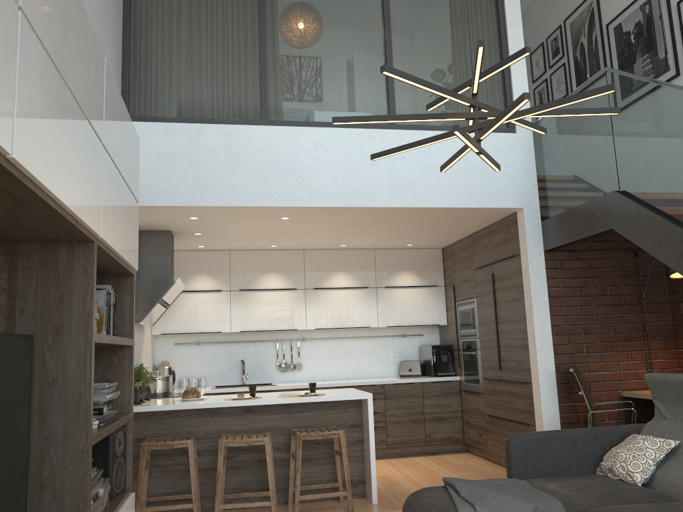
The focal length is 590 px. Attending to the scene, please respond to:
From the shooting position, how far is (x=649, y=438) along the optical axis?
3.45 meters

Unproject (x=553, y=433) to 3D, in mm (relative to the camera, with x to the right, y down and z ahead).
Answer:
(1314, 1095, 3659)

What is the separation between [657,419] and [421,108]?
3.12 meters

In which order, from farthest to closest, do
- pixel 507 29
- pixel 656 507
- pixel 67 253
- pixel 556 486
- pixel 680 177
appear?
1. pixel 507 29
2. pixel 680 177
3. pixel 556 486
4. pixel 656 507
5. pixel 67 253

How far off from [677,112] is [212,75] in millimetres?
3519

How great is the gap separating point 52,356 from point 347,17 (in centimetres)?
416

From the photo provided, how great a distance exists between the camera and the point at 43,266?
2.30 metres

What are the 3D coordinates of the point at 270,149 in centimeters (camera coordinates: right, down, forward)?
(-60, -90, 496)

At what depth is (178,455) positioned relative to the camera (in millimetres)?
4649

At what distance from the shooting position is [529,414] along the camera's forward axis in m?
5.24

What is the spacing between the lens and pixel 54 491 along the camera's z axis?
218cm

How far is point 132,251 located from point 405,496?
3.10 metres

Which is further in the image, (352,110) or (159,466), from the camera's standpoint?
(352,110)

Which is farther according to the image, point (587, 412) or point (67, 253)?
point (587, 412)

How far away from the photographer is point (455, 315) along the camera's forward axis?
272 inches

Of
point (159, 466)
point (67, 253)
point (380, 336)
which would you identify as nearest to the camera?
point (67, 253)

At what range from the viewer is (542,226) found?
529 cm

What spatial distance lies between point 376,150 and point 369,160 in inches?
4.6

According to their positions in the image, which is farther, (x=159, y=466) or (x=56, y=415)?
(x=159, y=466)

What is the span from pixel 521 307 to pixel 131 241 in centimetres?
358

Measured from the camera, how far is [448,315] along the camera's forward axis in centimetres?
715

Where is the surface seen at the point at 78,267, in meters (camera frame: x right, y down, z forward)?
(-1.03, 0.05, 2.32)

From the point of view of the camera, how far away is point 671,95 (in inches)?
149
